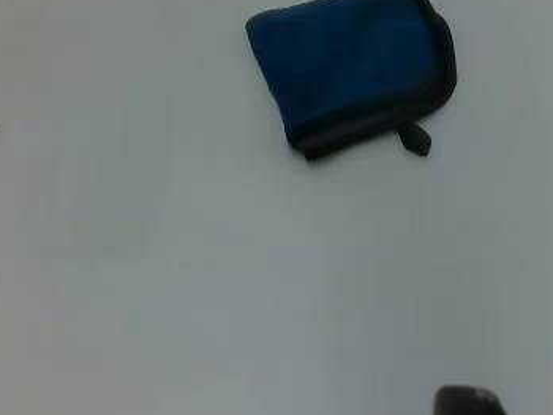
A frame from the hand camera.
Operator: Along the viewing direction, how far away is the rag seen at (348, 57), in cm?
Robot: It's about 57.2 cm away.
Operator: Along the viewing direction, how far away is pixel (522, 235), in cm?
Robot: It's about 52.5 cm away.
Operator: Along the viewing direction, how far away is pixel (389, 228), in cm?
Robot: It's about 53.1 cm away.
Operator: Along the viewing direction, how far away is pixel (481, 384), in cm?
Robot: It's about 48.3 cm away.
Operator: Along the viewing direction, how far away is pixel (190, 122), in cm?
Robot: It's about 57.7 cm away.
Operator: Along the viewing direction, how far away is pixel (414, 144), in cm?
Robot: It's about 55.6 cm away.
